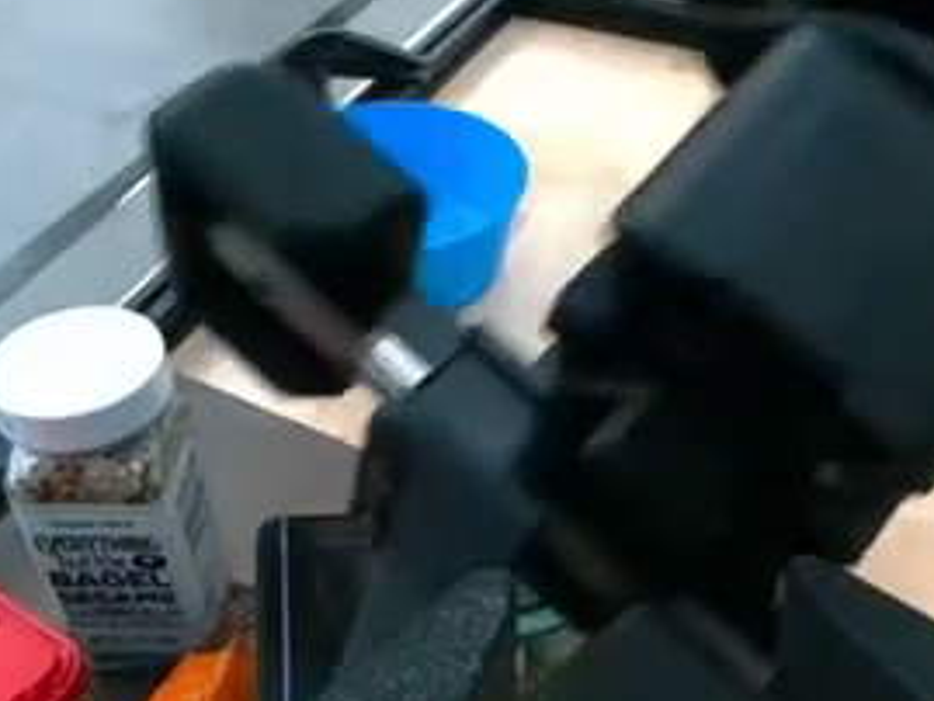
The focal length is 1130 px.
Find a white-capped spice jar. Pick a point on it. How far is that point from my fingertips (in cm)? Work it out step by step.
Where the fingertips would meet: at (653, 611), depth ≈ 11.0 cm
White-capped spice jar: at (78, 379), depth ≈ 28.3 cm
Ahead = object depth - fingertip depth = 28.3 - 11.0 = 17.3 cm
Right of the fingertips ≈ -12.9 cm
Down from the fingertips ≈ -2.8 cm
Distance = √(ahead² + right² + down²) = √(17.3² + (-12.9)² + (-2.8)²) = 21.8 cm
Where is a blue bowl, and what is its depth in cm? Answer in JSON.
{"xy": [456, 154], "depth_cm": 50.7}
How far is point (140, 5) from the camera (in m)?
2.789
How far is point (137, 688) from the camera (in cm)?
33.9
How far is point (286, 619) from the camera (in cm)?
24.1
